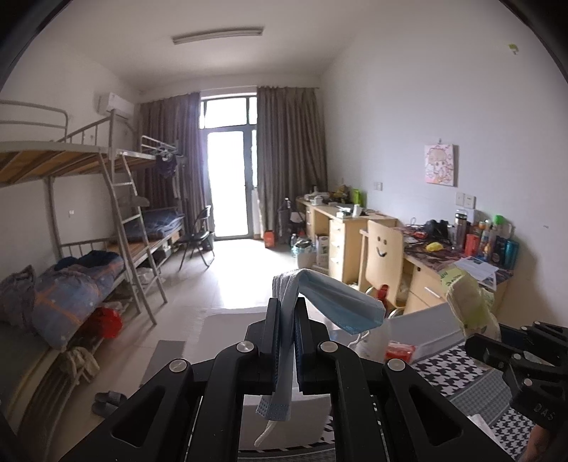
range to pixel (164, 320) ... 1.59 m.
estimated 3D distance, pixel (249, 266) to pixel (420, 299) ... 2.12 m.
distance from pixel (123, 389) to pixel (164, 320) ... 0.79 m.
pixel (390, 292)–pixel (203, 245) distance ... 2.76 m.
depth separation pixel (390, 292) to pixel (249, 266) ... 1.57 m.
more distant of pixel (420, 299) / pixel (203, 245) ... Pixel (203, 245).
